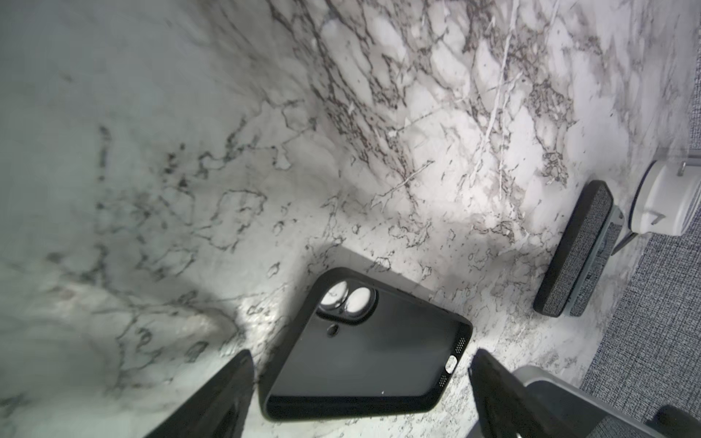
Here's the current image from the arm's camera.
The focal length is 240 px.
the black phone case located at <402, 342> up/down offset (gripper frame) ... down 5.1 cm
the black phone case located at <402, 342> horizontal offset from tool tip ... right 3.0 cm
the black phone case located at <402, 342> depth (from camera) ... 16.3 cm
